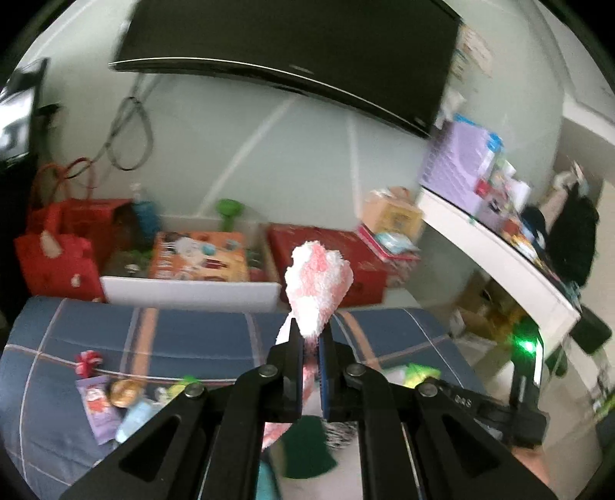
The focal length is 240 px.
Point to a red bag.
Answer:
(57,249)

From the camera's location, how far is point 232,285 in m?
0.483

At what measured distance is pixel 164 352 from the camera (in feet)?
1.095

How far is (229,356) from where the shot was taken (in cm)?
37.8

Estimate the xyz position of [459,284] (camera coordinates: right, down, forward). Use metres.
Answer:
(1.178, 0.155, 1.552)

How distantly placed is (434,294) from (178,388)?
1623 millimetres

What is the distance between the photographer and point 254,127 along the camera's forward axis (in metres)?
0.588

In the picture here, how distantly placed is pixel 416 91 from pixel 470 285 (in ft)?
5.229

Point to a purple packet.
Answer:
(96, 403)

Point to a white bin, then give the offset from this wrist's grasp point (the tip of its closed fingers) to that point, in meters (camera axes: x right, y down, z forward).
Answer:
(185, 292), offset (-0.254, 0.025, 0.317)

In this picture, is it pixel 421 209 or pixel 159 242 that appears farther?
pixel 421 209

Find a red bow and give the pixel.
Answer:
[87, 361]

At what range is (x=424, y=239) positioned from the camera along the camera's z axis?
113.5cm

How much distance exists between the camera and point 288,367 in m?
0.079

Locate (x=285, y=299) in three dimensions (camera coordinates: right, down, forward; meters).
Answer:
(-0.058, 0.095, 0.626)

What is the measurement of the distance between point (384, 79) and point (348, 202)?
470 mm

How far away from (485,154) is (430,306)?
1.236 meters

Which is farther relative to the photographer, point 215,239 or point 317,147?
point 317,147

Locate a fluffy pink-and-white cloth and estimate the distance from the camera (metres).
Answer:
(317,283), 0.110 metres

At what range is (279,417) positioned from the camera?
0.065 metres

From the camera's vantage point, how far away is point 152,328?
0.363 m

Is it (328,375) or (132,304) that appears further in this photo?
(132,304)
